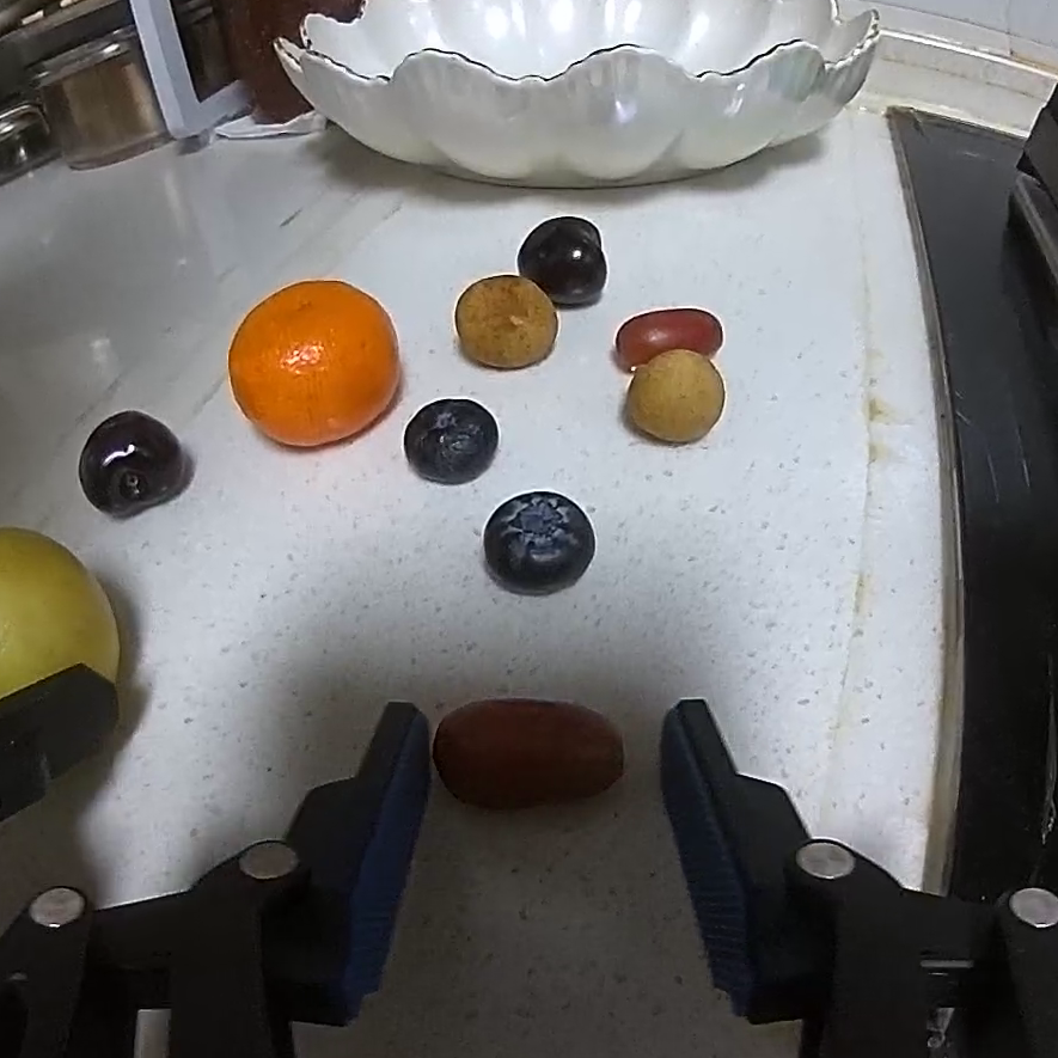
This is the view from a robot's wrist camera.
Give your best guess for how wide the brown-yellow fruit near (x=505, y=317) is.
1.1 inches
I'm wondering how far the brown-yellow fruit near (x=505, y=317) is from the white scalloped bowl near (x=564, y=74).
3.5 inches
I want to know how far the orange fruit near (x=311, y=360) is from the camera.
6.6 inches
